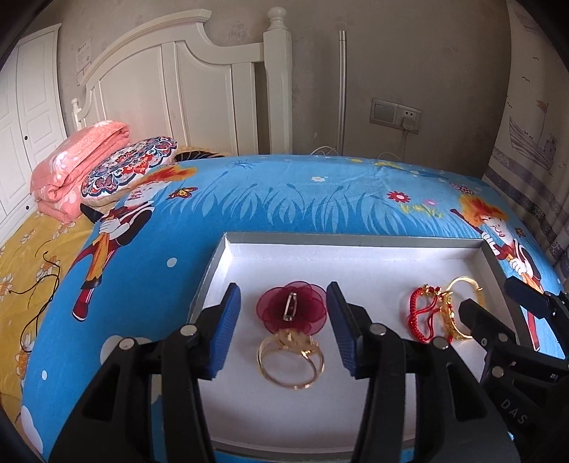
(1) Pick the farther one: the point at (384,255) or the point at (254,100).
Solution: the point at (254,100)
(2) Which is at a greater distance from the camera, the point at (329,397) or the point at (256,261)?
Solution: the point at (256,261)
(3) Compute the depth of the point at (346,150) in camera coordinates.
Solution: about 705 millimeters
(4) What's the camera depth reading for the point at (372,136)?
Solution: about 644 millimeters
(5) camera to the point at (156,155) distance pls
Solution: about 531 millimeters
